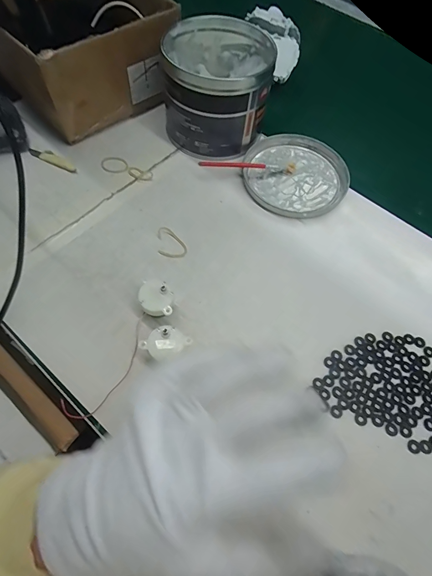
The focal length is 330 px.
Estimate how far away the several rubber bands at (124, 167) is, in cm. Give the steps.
Endpoints: (101, 162), (152, 176)
Actual size ≈ 6.6 cm
Size in pixels = √((152 − 101)² + (176 − 162)²) = 53 px
Distance from the camera = focal length × actual size / size in pixels = 330 × 6.6 / 53 = 41.1 cm
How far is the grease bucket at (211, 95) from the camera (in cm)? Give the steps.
Endpoints: (216, 14), (216, 158)
Actual size ≈ 17.9 cm
Size in pixels = 158 − 14 = 144 px
Distance from the camera = focal length × actual size / size in pixels = 330 × 17.9 / 144 = 41.0 cm
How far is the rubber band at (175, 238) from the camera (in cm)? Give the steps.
Endpoints: (168, 228), (168, 258)
Actual size ≈ 3.3 cm
Size in pixels = 258 − 228 = 30 px
Distance from the camera = focal length × actual size / size in pixels = 330 × 3.3 / 30 = 36.3 cm
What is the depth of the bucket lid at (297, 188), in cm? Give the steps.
Endpoints: (241, 175), (350, 175)
Actual size ≈ 13.7 cm
Size in pixels = 350 − 241 = 109 px
Distance from the camera = focal length × actual size / size in pixels = 330 × 13.7 / 109 = 41.5 cm
